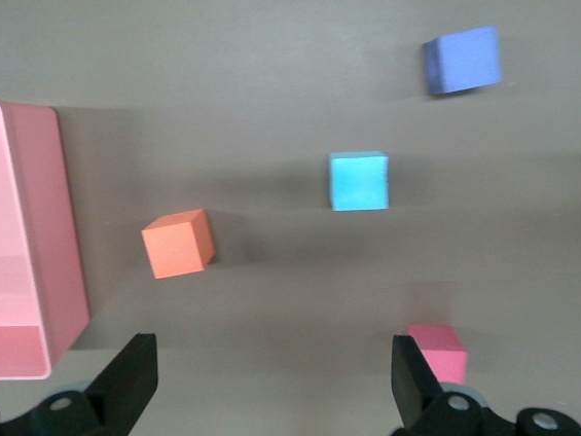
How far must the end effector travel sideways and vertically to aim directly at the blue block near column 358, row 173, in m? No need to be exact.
0.07 right and 0.06 up
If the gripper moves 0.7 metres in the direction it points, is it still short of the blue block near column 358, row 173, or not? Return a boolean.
False
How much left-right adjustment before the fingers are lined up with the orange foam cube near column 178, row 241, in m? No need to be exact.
0.13 left
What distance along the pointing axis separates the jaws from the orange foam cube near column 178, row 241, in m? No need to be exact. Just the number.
0.30
